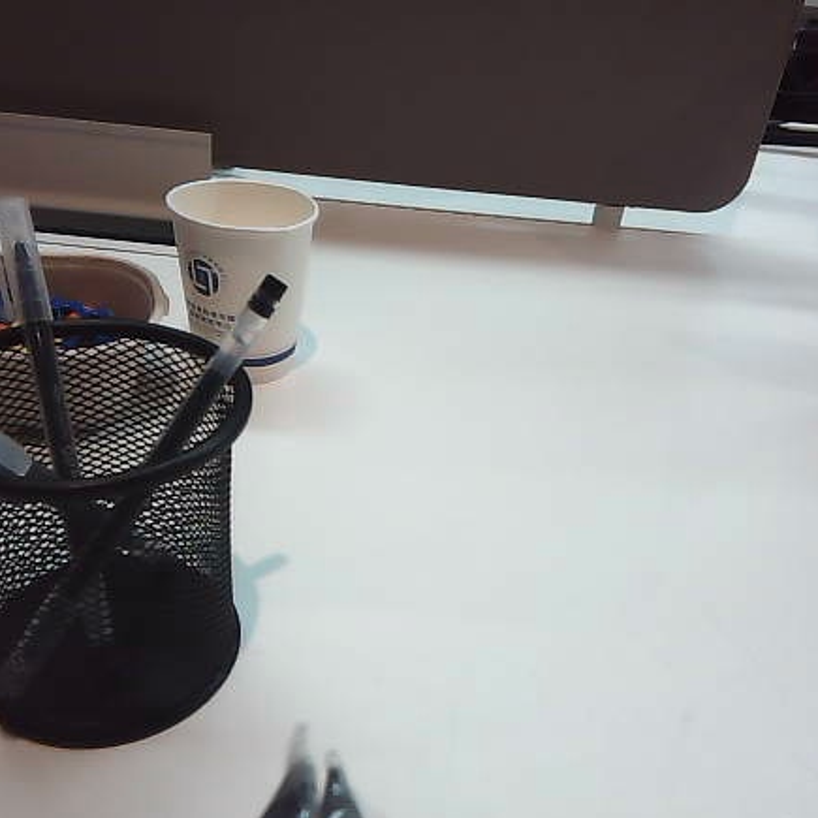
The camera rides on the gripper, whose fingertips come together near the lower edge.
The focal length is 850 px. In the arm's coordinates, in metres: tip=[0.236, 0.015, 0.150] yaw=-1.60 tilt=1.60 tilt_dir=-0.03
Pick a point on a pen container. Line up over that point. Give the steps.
Pen container: at (87, 536)
Where the gripper would land: below the image
Error right in the image ~ -0.066 m
Error up in the image ~ 0.107 m
Image right, in the arm's axes = (cos(yaw), sin(yaw)) = (cos(-1.60), sin(-1.60)) = (-0.029, -1.000)
Image up, in the arm's axes = (-sin(yaw), cos(yaw)) = (1.000, -0.029)
Move = error right * image right + error up * image up = -0.066 * (-0.029, -1.000) + 0.107 * (1.000, -0.029) = (0.109, 0.063) m
New position = tip + move = (0.236, 0.015) + (0.109, 0.063) = (0.345, 0.078) m
Length of the move = sqrt(0.109**2 + 0.063**2) = 0.126 m
Lined up before the move (within 0.02 m)? 0.126 >= 0.02, so no
